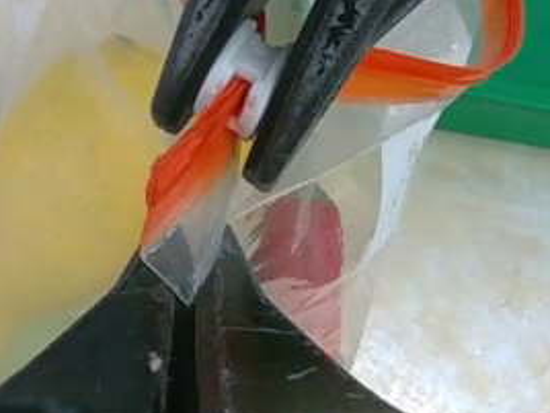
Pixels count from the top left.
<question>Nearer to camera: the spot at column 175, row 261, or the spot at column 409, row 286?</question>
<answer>It's the spot at column 175, row 261.</answer>
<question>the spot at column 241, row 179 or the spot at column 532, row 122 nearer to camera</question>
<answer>The spot at column 241, row 179 is nearer the lens.</answer>
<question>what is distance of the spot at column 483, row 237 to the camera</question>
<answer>It's about 43.1 cm away.</answer>
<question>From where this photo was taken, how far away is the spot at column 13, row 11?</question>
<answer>40.7 cm.</answer>
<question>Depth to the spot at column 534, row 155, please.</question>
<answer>Estimated at 45.6 cm.</answer>
